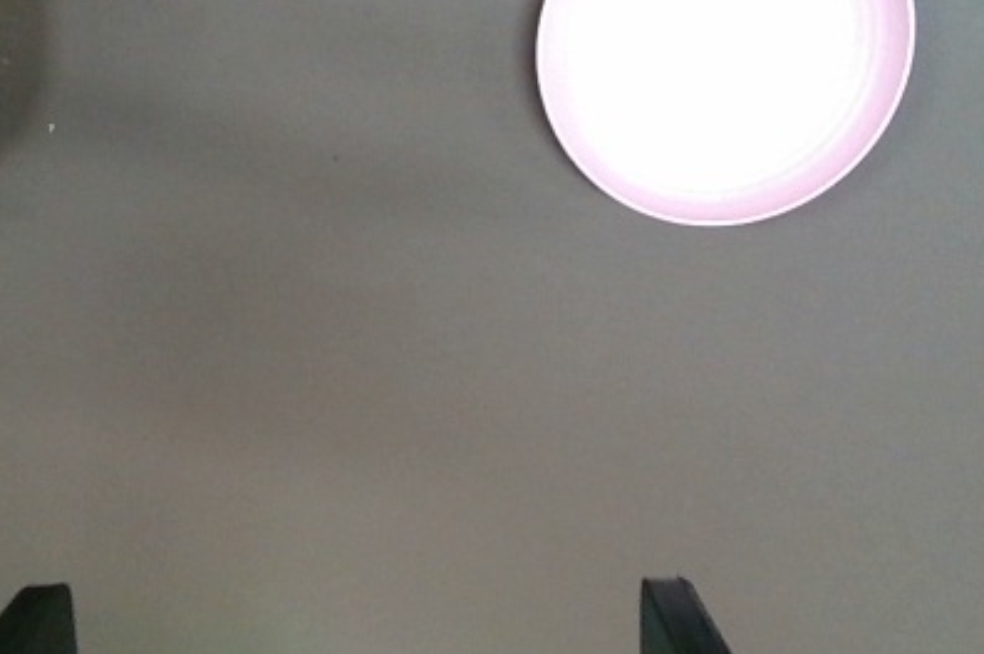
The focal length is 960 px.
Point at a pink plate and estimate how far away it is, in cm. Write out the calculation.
Pixel: (727, 40)
Opposite edges: (536, 42), (913, 42)
Apparent span = 913 − 536 = 377 px
True span ≈ 19.6 cm
Depth = focal length × true span / apparent span = 960 × 19.6 / 377 = 49.9 cm
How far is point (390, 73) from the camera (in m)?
0.559
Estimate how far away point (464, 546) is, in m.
0.658
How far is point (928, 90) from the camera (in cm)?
52.3
